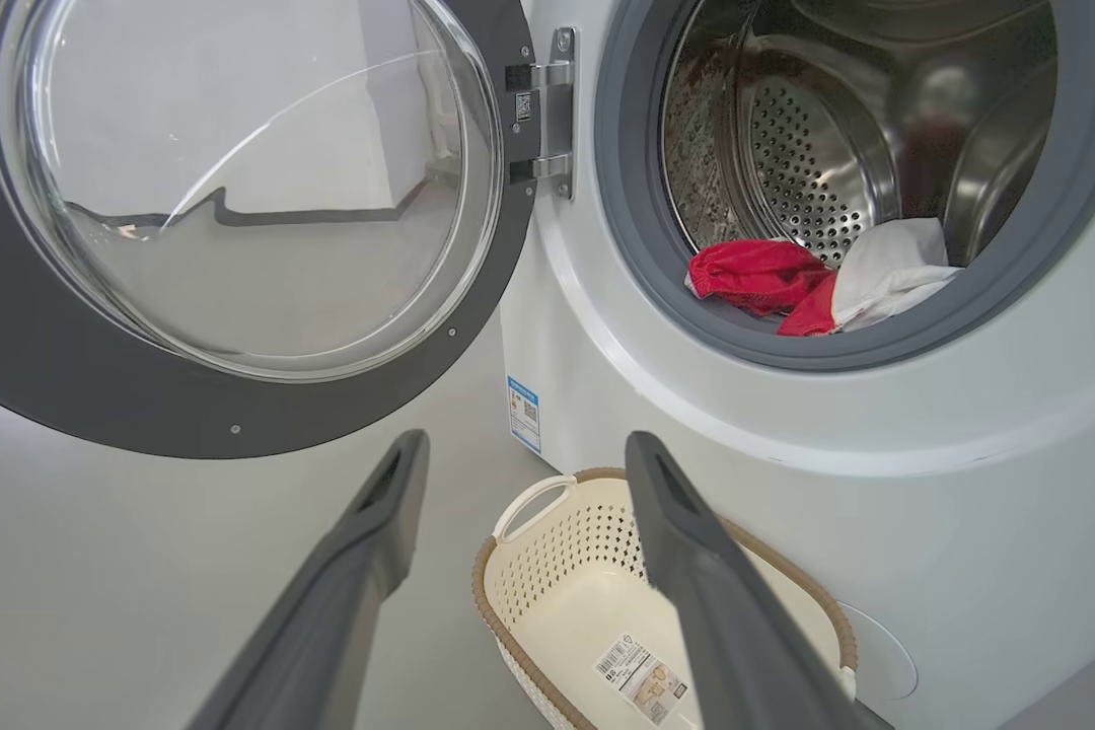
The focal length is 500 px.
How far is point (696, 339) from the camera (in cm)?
44.4
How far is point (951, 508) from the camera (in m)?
0.314
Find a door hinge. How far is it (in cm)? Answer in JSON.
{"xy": [535, 77], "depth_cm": 41.6}
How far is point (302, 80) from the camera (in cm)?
34.3
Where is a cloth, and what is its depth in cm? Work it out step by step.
Position in the image: (896, 270)
Edges: (832, 294), (944, 243)
Apparent size = √((944 - 832)² + (294 - 243)²) = 123 px
True size ≈ 9.2 cm
Distance = focal length × true size / apparent size = 500 × 9.2 / 123 = 37.4 cm
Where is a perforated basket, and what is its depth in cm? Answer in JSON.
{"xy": [567, 599], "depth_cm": 57.5}
